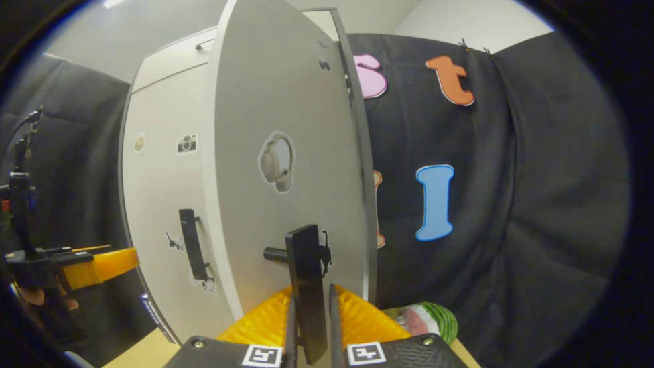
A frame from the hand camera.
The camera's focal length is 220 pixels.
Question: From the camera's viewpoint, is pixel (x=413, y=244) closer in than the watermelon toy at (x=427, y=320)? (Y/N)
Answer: N.

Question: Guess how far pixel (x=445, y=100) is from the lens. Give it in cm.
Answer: 60 centimeters from the camera.

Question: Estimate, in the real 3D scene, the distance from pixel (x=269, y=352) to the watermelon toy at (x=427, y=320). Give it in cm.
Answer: It comes to 55 centimeters.

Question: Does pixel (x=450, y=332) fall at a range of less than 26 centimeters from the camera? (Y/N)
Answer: N.

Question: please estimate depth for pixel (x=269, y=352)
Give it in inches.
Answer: Pixel (x=269, y=352) sits about 2 inches away.

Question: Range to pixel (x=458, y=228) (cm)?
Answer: 60 centimeters.

